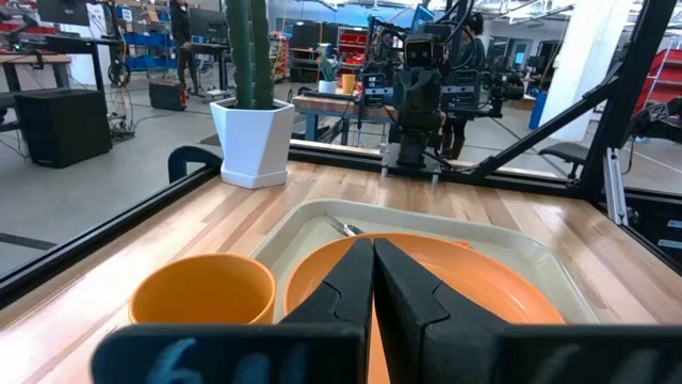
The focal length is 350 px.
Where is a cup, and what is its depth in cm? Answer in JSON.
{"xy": [203, 290], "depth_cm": 22.2}
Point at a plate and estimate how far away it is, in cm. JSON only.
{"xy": [490, 288], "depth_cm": 36.2}
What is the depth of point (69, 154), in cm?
255.4
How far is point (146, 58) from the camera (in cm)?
436.7
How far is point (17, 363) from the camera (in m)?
0.256
